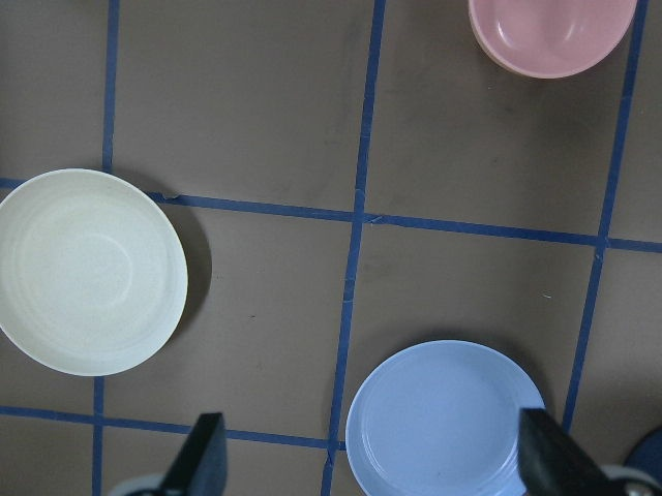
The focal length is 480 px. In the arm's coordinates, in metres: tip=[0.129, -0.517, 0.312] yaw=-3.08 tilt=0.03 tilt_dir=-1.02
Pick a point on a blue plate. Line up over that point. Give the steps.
Blue plate: at (432, 421)
Where the gripper would land: (351, 279)
Offset right in the picture ≈ 0.081 m
Offset up in the picture ≈ -0.150 m
Picture right, in the arm's axes = (cos(yaw), sin(yaw)) = (cos(-3.08), sin(-3.08)) = (-0.998, -0.062)
Picture up, in the arm's axes = (-sin(yaw), cos(yaw)) = (0.062, -0.998)
Move = offset right × picture right + offset up × picture up = 0.081 × (-0.998, -0.062) + (-0.150) × (0.062, -0.998) = (-0.090, 0.145) m
New position = tip + move = (0.129, -0.517) + (-0.090, 0.145) = (0.039, -0.372) m
Length of the move = √((-0.090)² + 0.145²) = 0.171 m
Already lined up (within 0.02 m)? 0.171 ≥ 0.02, so no
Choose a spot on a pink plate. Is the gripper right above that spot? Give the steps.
Pink plate: at (541, 38)
Where the gripper would land: (351, 279)
Offset right in the picture ≈ 0.177 m
Offset up in the picture ≈ 0.219 m
Picture right, in the arm's axes = (cos(yaw), sin(yaw)) = (cos(-3.08), sin(-3.08)) = (-0.998, -0.062)
Picture up, in the arm's axes = (-sin(yaw), cos(yaw)) = (0.062, -0.998)
Move = offset right × picture right + offset up × picture up = 0.177 × (-0.998, -0.062) + 0.219 × (0.062, -0.998) = (-0.163, -0.230) m
New position = tip + move = (0.129, -0.517) + (-0.163, -0.230) = (-0.034, -0.747) m
Length of the move = √((-0.163)² + (-0.230)²) = 0.282 m
Lined up (within 0.02 m)? 0.282 ≥ 0.02, so no
